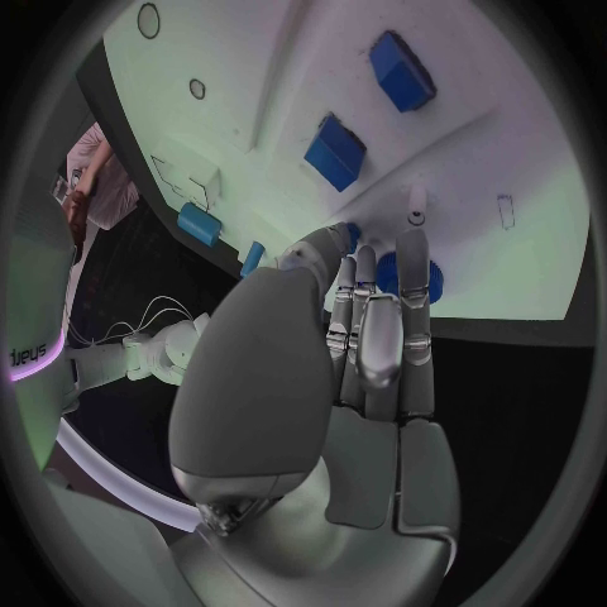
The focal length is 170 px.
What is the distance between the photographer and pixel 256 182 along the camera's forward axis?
0.122m

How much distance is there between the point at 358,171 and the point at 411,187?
1.40 inches

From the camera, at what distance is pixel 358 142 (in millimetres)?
61

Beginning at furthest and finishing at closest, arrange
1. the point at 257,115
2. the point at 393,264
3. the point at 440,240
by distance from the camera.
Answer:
the point at 393,264, the point at 440,240, the point at 257,115

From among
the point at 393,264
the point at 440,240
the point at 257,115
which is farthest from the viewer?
the point at 393,264

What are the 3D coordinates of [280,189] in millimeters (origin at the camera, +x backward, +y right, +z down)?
(-107, -18, -64)

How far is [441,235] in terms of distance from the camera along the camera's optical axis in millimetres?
83

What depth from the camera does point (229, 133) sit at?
0.077 m

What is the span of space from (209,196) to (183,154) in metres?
0.040

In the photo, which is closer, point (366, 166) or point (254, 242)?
point (366, 166)

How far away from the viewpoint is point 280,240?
173 millimetres

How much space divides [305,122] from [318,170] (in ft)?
0.075

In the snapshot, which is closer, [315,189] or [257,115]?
[257,115]

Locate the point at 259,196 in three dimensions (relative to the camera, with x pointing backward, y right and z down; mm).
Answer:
(-135, -41, -75)

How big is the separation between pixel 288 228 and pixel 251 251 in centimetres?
5.3

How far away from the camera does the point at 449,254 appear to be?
0.090m

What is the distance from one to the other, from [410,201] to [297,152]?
0.062m

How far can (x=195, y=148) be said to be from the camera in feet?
0.341

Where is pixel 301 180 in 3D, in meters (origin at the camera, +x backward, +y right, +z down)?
(-0.094, -0.003, -0.060)

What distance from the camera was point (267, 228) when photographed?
166mm

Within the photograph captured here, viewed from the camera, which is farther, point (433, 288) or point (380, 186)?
point (433, 288)

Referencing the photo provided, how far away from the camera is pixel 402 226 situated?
97 millimetres

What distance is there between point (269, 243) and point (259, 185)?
2.39 inches
